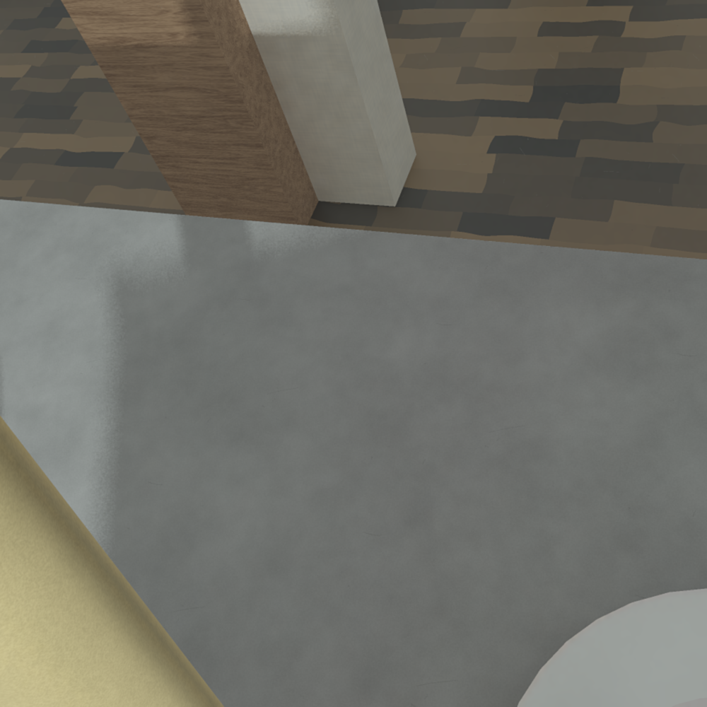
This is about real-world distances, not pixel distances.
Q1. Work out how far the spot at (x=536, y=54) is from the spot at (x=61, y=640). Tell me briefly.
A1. Around 84.1 inches, point to point.

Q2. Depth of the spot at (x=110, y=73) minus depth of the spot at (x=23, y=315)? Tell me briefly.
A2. Roughly 39.4 inches.

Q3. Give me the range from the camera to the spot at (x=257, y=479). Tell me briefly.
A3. The spot at (x=257, y=479) sits about 21.2 inches away.

